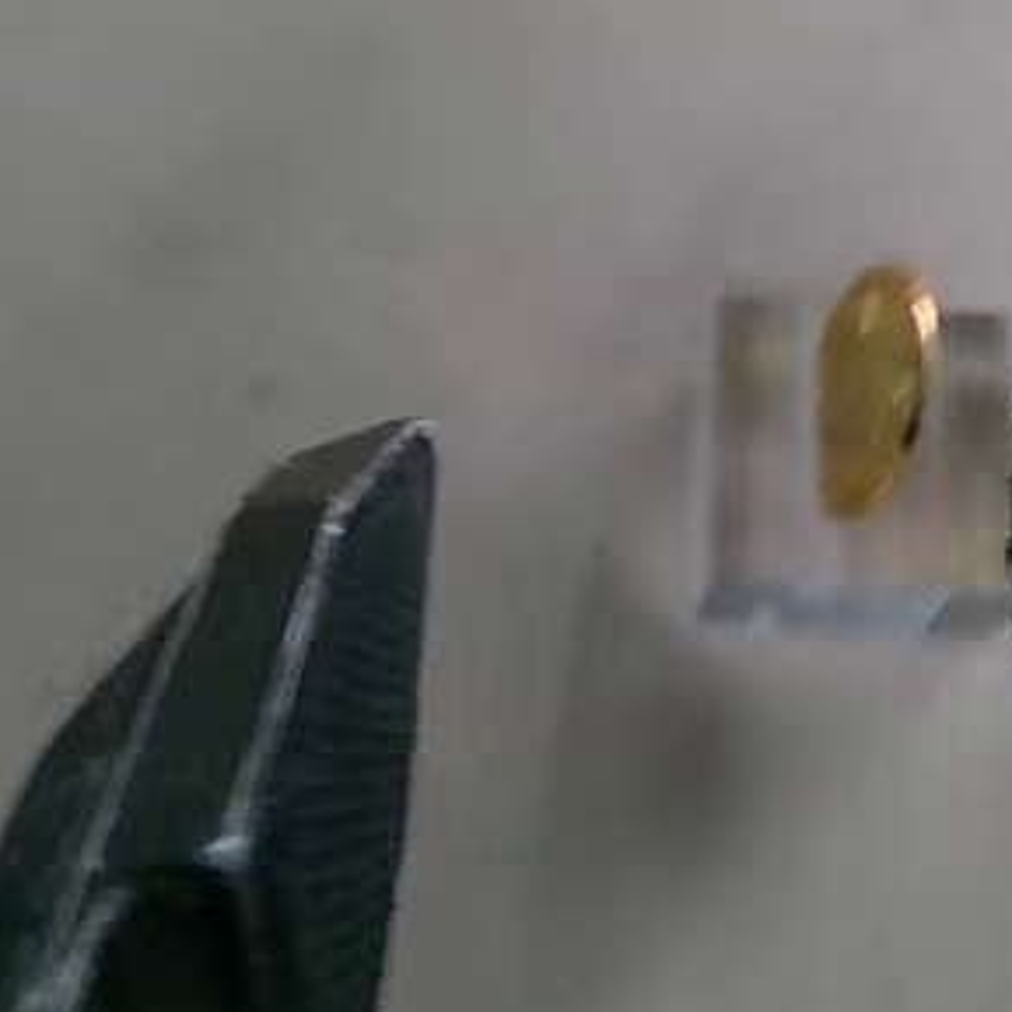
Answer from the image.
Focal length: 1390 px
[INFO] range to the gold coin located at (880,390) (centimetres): 11.7
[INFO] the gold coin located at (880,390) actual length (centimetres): 2.1
